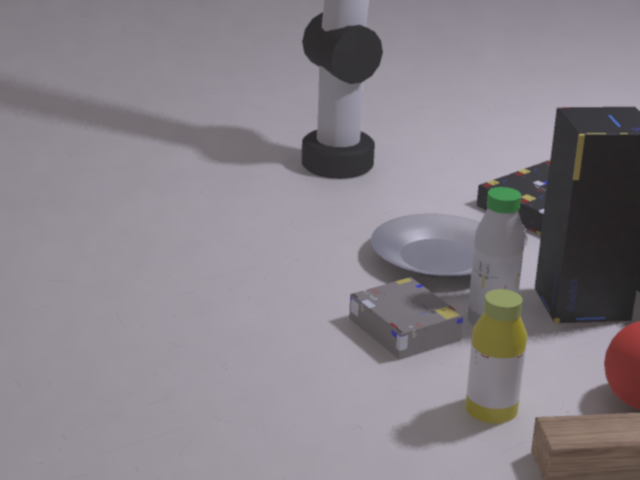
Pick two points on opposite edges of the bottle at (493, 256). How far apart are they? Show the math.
Actual size ≈ 4.6 cm
Edge pixels: (473, 254), (522, 260)
Size in the image = √((522 - 473)² + (260 - 254)²) = 49 px
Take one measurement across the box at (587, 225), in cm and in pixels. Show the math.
Actual size ≈ 20.4 cm
Edge pixels: (587, 107), (587, 321)
Size in the image = 321 - 107 = 214 px
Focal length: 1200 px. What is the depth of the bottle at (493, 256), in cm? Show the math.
Distance = focal length · actual size / size in the image = 1200 · 4.6 / 49 = 112.7 cm
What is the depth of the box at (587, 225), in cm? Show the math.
Distance = focal length · actual size / size in the image = 1200 · 20.4 / 214 = 114.4 cm
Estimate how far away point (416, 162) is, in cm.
150.1
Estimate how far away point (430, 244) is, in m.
1.287
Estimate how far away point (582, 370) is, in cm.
107.8
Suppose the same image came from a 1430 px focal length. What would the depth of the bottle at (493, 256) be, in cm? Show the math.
Distance = focal length · actual size / size in the image = 1430 · 4.6 / 49 = 134.2 cm
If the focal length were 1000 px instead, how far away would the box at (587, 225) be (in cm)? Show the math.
Distance = focal length · actual size / size in the image = 1000 · 20.4 / 214 = 95.3 cm
